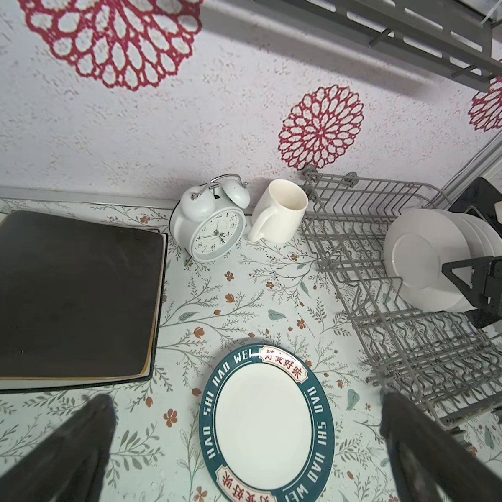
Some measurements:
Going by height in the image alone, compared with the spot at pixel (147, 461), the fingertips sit higher.
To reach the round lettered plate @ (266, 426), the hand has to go right.
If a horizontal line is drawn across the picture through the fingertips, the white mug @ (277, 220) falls above it.
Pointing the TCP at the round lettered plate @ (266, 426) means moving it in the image down.
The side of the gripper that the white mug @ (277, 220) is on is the right.
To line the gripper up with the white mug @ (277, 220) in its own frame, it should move 0.04 meters to the right and 0.09 meters down.
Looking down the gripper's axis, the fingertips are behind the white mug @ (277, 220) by 0.40 meters.
